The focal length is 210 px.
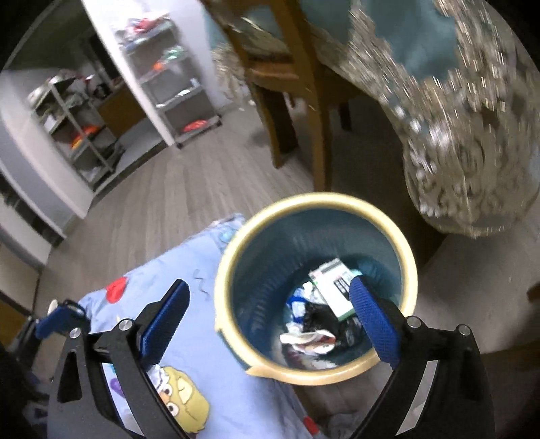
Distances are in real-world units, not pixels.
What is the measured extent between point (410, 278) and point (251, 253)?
232 mm

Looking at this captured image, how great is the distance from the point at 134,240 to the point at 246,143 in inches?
29.11

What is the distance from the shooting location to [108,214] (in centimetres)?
113.7

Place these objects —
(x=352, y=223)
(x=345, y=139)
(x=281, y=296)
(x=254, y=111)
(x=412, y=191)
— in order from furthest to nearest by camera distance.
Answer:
(x=254, y=111), (x=345, y=139), (x=281, y=296), (x=352, y=223), (x=412, y=191)

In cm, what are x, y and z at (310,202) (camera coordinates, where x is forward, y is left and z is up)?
(31.2, -6.1, 3.2)

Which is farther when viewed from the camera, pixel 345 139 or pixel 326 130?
pixel 345 139

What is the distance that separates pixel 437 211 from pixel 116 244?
4.105ft

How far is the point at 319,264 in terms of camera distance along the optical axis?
432 mm

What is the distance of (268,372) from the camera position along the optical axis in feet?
0.612

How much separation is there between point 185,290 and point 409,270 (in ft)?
0.769

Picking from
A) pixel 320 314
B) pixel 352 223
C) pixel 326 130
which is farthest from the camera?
pixel 326 130

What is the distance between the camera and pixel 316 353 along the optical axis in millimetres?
330

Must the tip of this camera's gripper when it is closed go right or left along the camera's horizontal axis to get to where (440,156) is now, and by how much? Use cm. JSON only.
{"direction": "right", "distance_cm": 16.5}

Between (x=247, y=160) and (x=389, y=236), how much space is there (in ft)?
2.513

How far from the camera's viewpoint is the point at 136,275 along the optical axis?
0.366 meters

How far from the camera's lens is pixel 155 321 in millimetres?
71

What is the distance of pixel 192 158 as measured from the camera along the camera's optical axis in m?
1.104

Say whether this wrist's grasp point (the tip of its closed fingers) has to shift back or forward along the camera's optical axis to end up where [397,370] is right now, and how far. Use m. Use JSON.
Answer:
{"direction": "back", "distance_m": 0.086}

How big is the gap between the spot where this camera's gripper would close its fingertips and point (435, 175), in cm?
20.1

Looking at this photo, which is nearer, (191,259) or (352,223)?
(352,223)

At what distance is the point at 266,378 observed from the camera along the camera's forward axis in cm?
21.6

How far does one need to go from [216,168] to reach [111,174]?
1.554 metres

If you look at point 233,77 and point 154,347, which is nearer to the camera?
point 154,347

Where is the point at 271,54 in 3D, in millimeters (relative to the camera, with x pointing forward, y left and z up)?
(406, -3, 435)

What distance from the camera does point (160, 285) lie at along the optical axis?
33.7cm

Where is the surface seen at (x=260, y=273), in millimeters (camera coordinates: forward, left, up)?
(358, 17, -88)

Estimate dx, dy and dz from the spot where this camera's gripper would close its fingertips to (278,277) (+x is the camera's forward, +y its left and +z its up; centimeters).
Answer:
(28.4, -1.5, -7.3)
